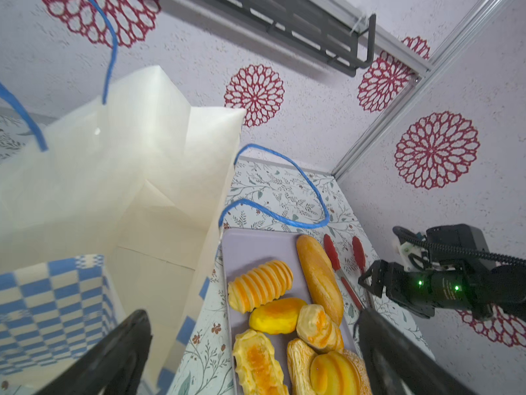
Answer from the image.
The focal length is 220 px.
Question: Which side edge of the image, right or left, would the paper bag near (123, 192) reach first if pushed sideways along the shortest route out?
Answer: left

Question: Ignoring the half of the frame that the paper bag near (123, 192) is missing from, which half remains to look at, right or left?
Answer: left

